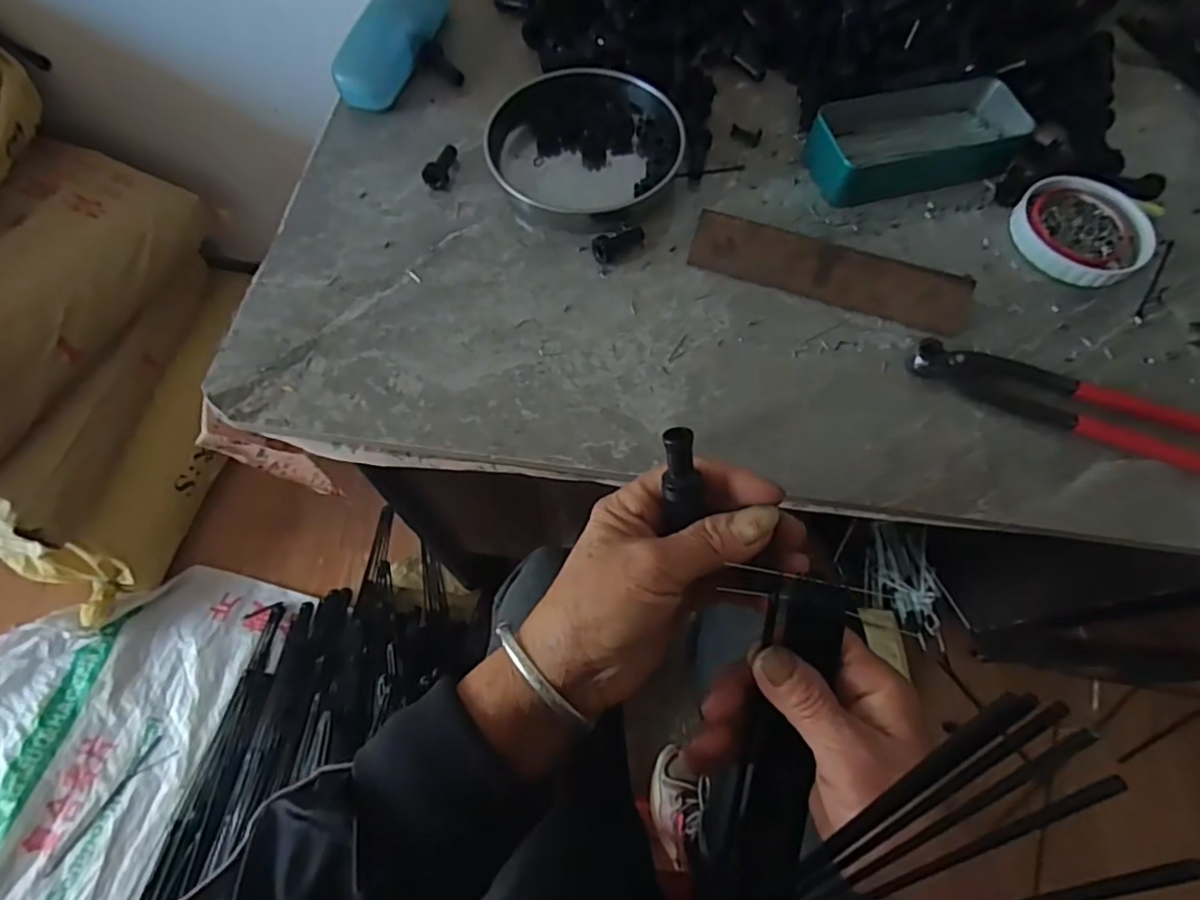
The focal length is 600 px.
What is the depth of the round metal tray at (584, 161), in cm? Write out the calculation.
Endpoints: (483, 145), (685, 145)
Real size ≈ 14.7 cm
Size in the image = 685 - 483 = 202 px
Distance from the camera = focal length · real size / size in the image = 600 · 14.7 / 202 = 43.7 cm
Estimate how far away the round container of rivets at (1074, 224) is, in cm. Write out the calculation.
Endpoints: (1009, 233), (1156, 233)
Real size ≈ 10.4 cm
Size in the image = 1156 - 1009 = 147 px
Distance from the camera = focal length · real size / size in the image = 600 · 10.4 / 147 = 42.4 cm
